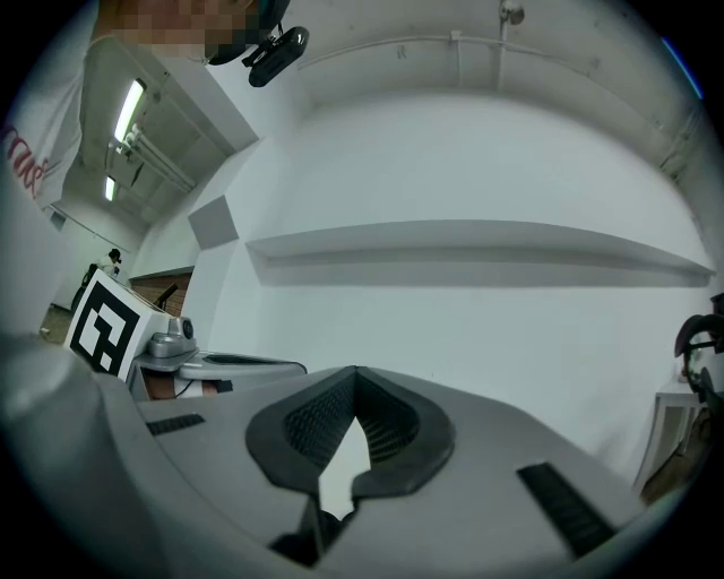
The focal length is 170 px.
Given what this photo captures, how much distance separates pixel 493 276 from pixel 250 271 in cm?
98.1

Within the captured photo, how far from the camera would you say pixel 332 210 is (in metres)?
0.57

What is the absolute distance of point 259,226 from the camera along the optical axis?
65.9 cm

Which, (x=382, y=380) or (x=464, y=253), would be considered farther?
(x=464, y=253)

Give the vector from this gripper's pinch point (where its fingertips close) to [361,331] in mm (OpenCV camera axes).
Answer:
(2, 106, 464)

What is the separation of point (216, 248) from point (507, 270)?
1244 mm

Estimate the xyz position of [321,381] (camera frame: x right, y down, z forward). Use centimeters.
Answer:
(-2.4, 5.5, 8.9)

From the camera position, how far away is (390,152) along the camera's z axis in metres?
0.61

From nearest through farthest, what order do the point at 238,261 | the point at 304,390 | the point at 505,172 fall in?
the point at 304,390 → the point at 505,172 → the point at 238,261

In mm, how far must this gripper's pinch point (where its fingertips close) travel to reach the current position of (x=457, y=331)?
501

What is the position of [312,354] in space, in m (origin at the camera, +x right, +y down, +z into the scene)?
(-0.184, 0.254, 0.588)

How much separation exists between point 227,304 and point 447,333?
0.82m

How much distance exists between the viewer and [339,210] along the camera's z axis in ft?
1.82

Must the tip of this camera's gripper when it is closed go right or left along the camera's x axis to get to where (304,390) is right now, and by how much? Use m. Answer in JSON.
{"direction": "left", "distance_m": 0.022}

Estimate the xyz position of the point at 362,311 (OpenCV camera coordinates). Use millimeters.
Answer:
(-1, 91, 592)

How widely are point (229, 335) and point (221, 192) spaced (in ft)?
1.99

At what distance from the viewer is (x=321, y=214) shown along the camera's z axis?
1.879 ft

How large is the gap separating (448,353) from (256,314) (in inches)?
31.42

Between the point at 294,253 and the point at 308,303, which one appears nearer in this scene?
the point at 308,303

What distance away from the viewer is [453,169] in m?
0.50

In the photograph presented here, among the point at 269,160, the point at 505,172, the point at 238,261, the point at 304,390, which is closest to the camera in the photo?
the point at 304,390

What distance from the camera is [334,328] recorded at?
59.9cm

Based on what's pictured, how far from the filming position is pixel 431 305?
0.54 metres

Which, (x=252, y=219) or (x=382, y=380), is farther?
(x=252, y=219)

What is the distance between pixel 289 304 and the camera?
68.1 cm

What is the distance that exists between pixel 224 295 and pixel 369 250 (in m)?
0.61

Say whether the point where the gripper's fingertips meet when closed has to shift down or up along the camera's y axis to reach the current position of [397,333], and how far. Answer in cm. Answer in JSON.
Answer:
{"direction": "down", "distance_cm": 10.2}
